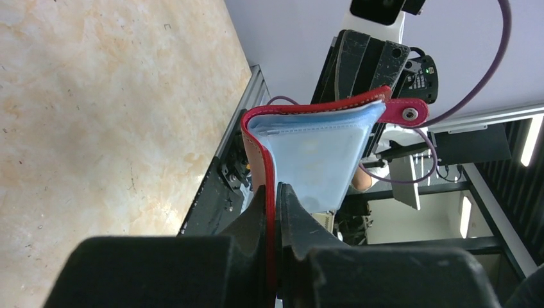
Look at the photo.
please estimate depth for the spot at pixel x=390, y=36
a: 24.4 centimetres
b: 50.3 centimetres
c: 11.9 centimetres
a
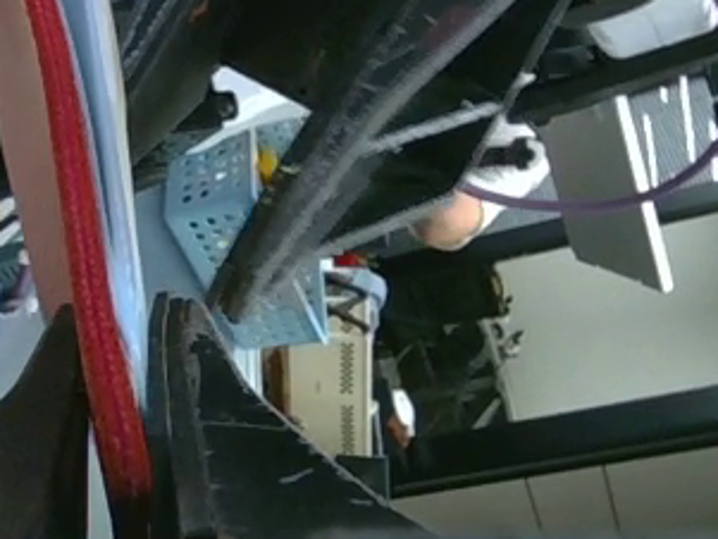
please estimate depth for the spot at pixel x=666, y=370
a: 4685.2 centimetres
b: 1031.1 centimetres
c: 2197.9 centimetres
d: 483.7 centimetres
d
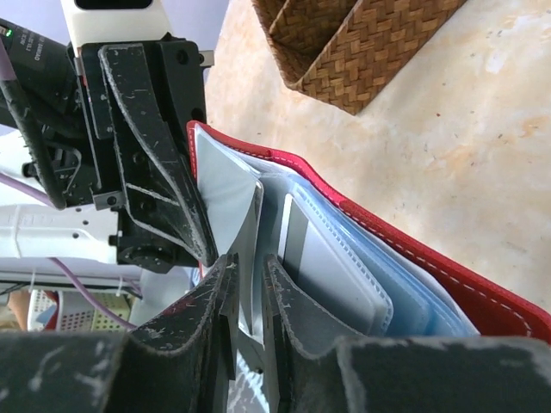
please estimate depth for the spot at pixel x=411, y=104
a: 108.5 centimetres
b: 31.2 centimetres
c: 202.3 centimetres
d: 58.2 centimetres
b
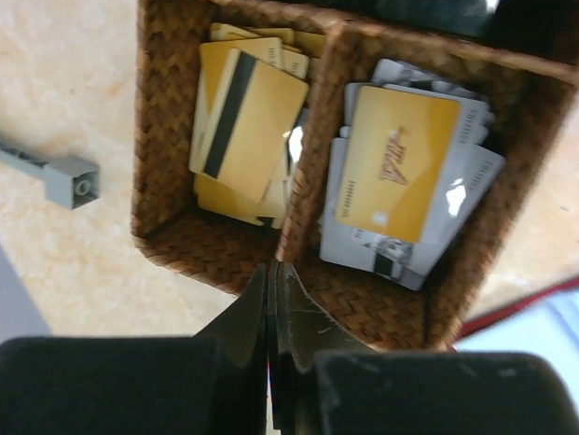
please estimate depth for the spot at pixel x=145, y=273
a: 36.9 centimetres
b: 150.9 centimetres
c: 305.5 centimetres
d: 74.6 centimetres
a
